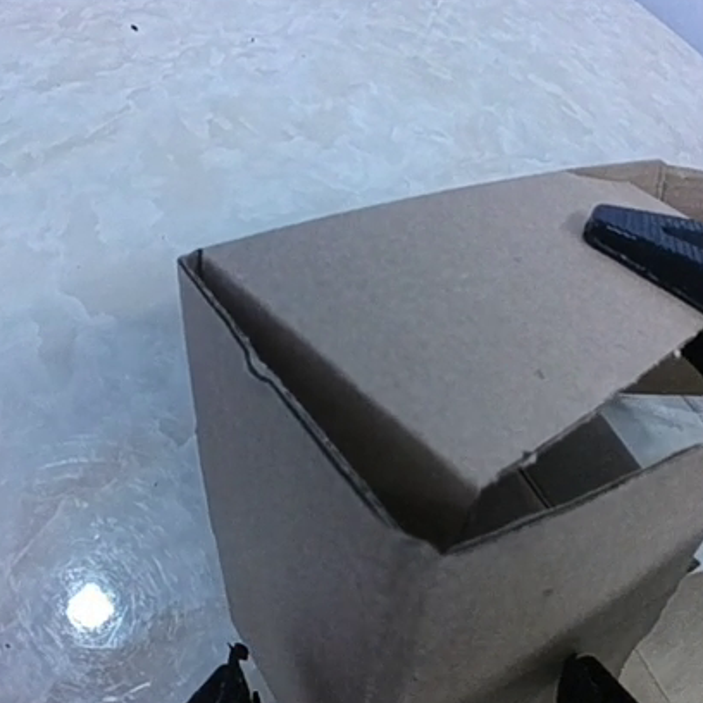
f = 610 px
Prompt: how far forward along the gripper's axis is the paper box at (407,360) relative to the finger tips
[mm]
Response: About 7mm

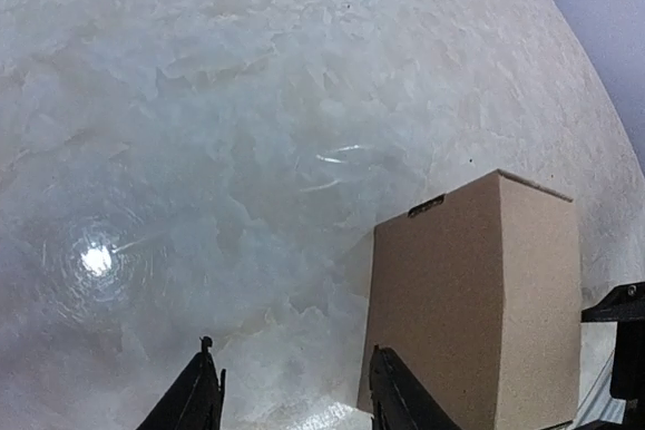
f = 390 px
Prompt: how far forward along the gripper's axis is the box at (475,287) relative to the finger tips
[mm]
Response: About 43mm

